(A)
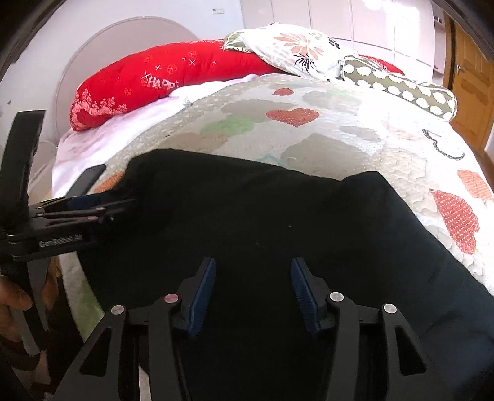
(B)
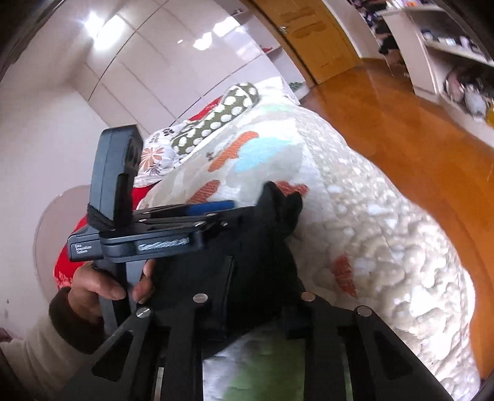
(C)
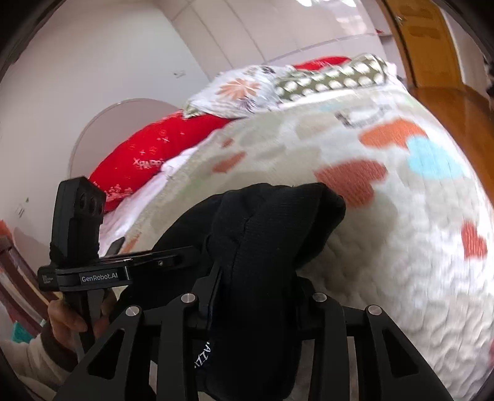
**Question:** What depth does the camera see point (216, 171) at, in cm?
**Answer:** 45.0 cm

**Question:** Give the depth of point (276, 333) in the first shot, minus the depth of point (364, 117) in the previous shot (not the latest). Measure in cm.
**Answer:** -102.8 cm

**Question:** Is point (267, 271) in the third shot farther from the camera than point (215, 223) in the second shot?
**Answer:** no

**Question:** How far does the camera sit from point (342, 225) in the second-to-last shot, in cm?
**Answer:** 14.0 cm

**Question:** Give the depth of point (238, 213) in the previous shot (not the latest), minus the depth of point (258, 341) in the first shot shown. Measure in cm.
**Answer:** 8.5 cm

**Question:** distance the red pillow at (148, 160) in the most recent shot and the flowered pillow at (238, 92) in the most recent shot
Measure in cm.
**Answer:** 51.2 cm

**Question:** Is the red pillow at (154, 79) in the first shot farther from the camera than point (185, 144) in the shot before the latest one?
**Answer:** no

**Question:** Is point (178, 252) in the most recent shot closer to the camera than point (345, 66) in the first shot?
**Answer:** yes

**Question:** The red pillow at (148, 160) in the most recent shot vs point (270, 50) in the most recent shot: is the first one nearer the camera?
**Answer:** yes

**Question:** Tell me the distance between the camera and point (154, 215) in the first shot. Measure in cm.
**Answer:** 15.7 cm

